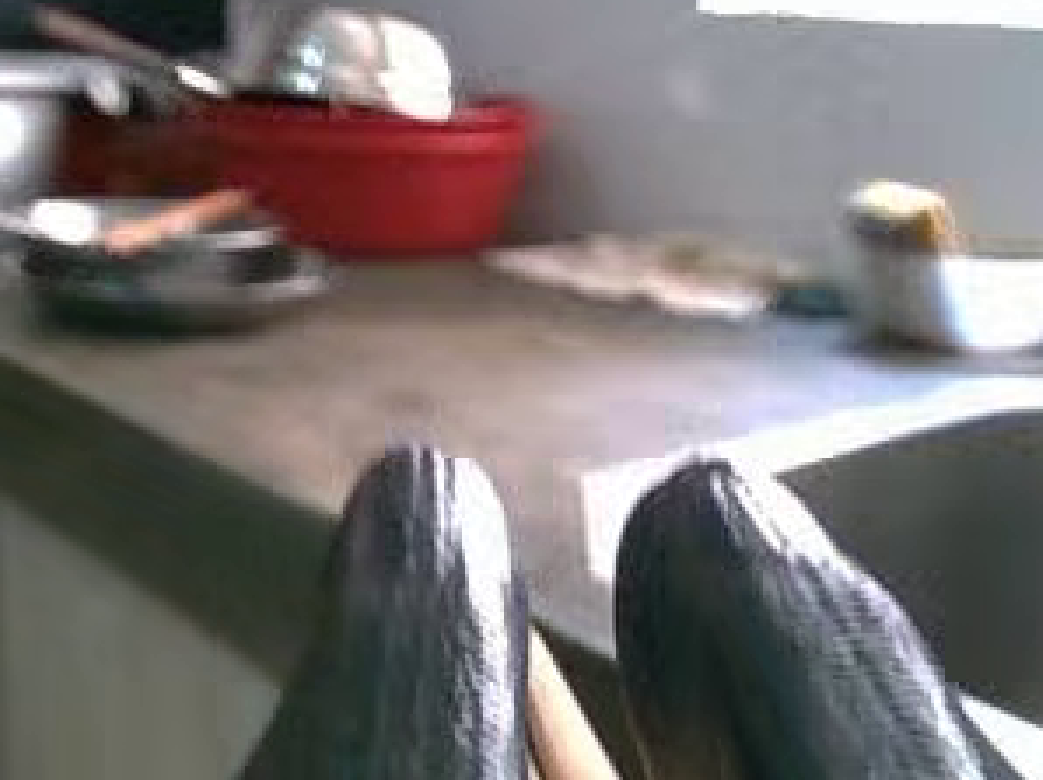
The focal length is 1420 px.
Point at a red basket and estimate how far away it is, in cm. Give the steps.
Position in the image: (365, 183)
Opposite edges: (222, 179), (520, 176)
Span in the image = sqrt((520 - 222)**2 + (179 - 176)**2) = 298 px
True span ~ 21.5 cm
Depth = focal length * true span / span in the image = 1420 * 21.5 / 298 = 102.4 cm
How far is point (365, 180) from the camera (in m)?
0.982
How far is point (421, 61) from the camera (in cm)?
101.1
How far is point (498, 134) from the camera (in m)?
1.005
